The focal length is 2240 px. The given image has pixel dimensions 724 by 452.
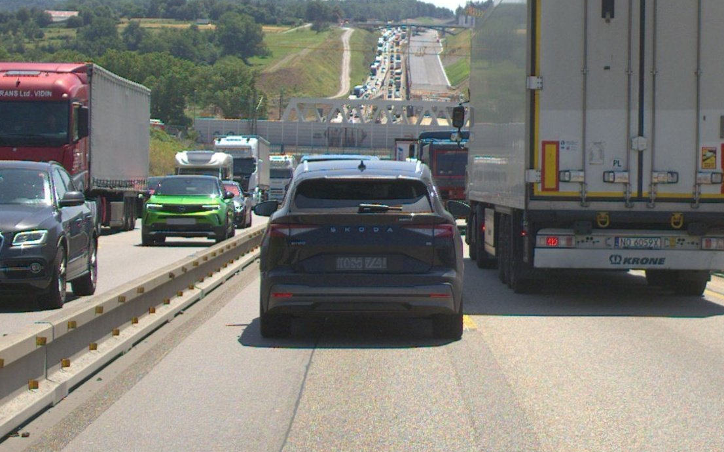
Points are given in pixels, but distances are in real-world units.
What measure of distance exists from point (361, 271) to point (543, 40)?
24.8 feet

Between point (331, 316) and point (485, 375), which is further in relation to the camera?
point (331, 316)

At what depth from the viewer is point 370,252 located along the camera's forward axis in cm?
1882

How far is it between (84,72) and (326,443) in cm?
3827

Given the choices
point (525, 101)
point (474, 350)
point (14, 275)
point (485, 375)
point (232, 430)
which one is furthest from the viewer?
point (525, 101)

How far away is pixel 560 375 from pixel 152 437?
15.9 ft

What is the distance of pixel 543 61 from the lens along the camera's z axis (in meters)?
25.7

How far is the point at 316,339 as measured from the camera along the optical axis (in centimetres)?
1983

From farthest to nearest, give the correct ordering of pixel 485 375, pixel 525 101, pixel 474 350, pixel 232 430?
pixel 525 101 > pixel 474 350 > pixel 485 375 > pixel 232 430

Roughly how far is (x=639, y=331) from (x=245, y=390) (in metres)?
6.78

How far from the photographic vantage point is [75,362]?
1498 cm

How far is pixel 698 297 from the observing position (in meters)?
27.2

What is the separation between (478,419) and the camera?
44.5 ft

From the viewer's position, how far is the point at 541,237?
27.4 m

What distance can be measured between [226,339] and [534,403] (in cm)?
558

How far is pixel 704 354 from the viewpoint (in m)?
18.6

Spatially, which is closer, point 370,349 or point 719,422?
point 719,422

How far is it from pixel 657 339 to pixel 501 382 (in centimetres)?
448

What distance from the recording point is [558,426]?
13.4m

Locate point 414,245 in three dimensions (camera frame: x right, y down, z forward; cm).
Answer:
(44, 16, 1888)

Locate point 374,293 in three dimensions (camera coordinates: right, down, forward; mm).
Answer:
(107, 560, 18770)

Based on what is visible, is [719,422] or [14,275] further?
[14,275]

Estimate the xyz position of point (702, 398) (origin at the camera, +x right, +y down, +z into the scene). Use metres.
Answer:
(2.28, 1.15, 15.04)
